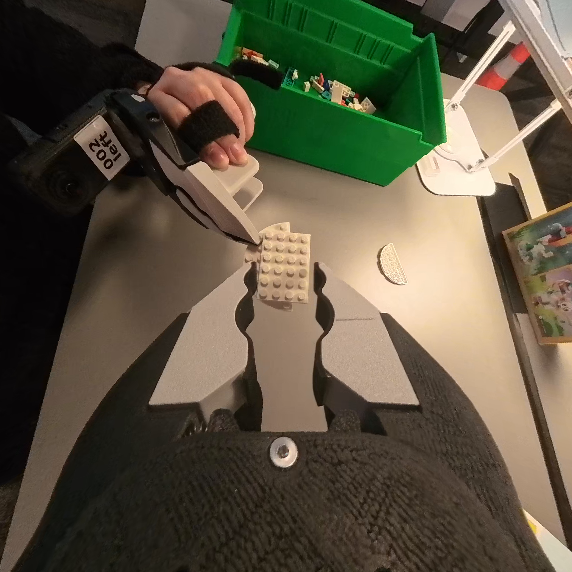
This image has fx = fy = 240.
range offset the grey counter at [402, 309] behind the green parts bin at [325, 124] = 4.7 cm
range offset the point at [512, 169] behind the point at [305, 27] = 13.0 cm
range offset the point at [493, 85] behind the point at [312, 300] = 76.8 cm
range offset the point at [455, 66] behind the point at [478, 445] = 149.4 cm
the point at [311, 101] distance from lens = 26.1 cm
